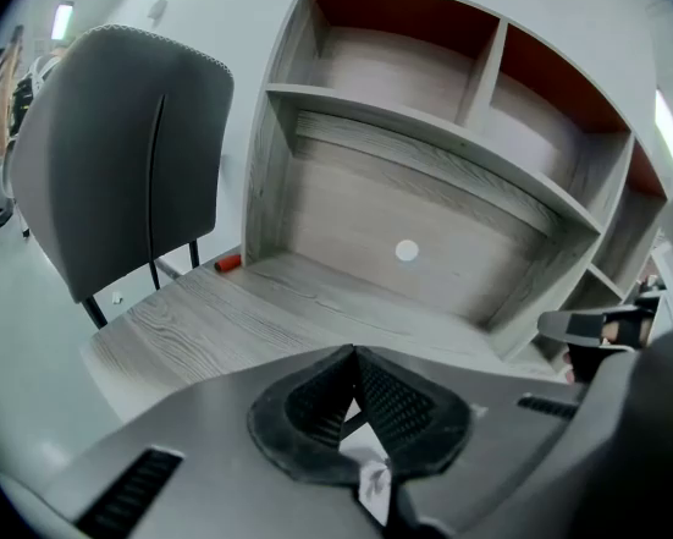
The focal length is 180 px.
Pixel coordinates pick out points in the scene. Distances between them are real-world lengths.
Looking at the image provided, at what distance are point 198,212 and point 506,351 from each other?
78.8 cm

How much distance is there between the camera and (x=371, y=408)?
93 mm

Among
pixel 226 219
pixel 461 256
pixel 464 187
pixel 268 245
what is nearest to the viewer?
pixel 464 187

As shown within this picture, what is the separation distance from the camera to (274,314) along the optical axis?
301 millimetres

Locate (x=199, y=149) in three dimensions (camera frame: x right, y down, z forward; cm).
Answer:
(-27.5, -22.9, 27.8)

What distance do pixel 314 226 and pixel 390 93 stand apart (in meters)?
0.326

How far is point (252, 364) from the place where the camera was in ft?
0.727

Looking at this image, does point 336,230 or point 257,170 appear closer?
point 257,170

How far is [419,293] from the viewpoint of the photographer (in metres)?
0.429

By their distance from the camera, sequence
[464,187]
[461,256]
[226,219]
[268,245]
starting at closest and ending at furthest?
[464,187], [461,256], [268,245], [226,219]

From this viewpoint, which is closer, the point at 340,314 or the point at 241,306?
the point at 241,306

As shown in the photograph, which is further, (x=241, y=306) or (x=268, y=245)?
(x=268, y=245)

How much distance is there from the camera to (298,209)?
0.420 m

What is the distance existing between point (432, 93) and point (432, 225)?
26.4 centimetres

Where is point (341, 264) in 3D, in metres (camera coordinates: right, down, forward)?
(0.012, -0.012, 0.455)

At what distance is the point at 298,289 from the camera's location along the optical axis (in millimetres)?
367

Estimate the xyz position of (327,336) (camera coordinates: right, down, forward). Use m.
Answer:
(-0.014, 0.109, 0.291)

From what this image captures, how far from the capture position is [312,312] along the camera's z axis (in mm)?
327

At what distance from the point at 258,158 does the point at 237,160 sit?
20.8 centimetres

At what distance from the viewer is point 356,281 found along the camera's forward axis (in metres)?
0.443

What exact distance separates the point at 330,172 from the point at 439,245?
0.922 ft

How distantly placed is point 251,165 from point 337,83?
0.242 metres

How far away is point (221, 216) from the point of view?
0.507 metres
